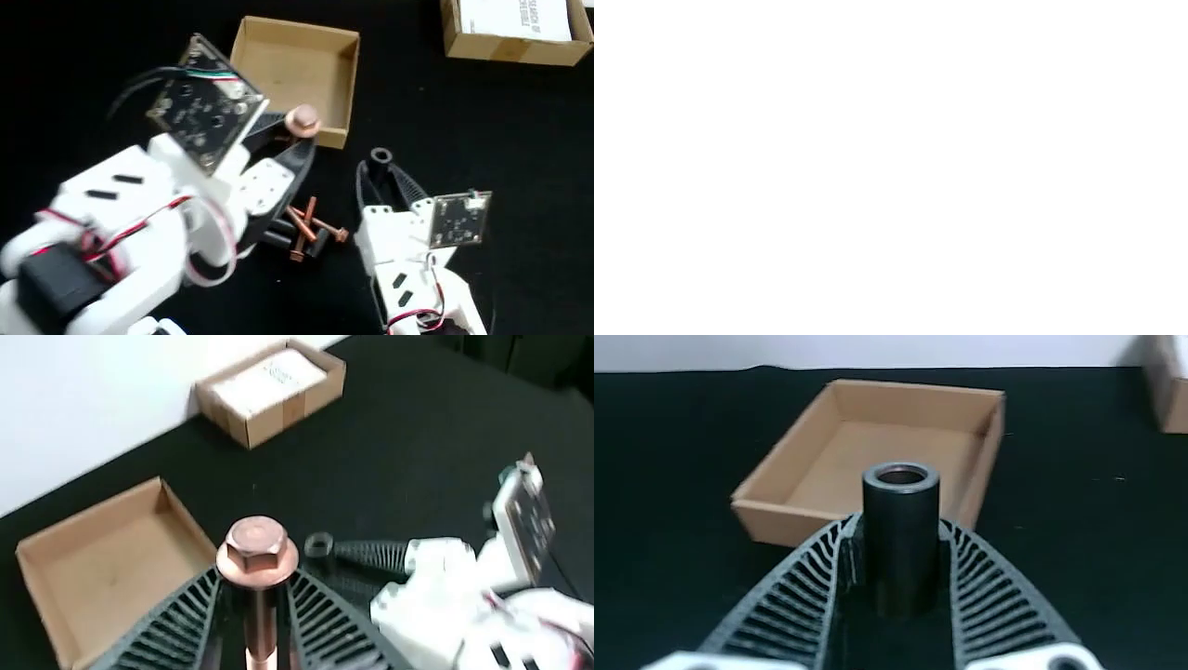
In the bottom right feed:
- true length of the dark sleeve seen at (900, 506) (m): 0.04
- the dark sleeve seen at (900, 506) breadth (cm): 2
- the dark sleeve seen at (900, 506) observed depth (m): 0.11
